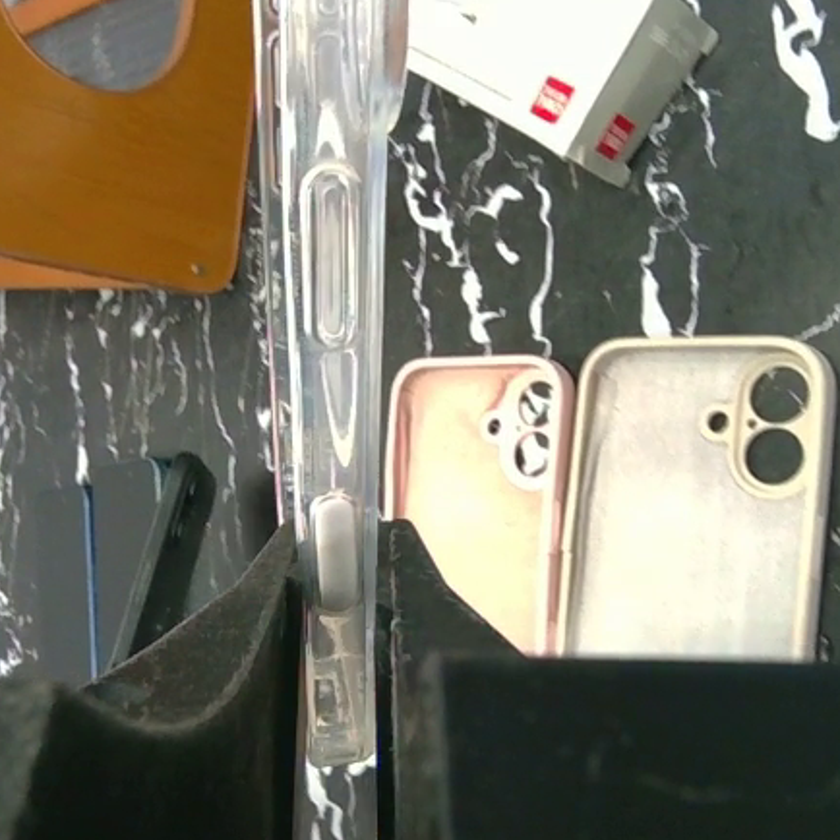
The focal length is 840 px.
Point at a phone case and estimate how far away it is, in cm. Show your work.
Position in the image: (699, 496)
Opposite edges: (571, 489), (826, 505)
Apparent size = sqrt((826 - 571)**2 + (505 - 489)**2) = 256 px
True size ~ 7.7 cm
Distance = focal length * true size / apparent size = 840 * 7.7 / 256 = 25.3 cm
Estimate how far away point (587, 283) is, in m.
0.28
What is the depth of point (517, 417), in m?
0.30
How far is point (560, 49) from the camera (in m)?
0.26
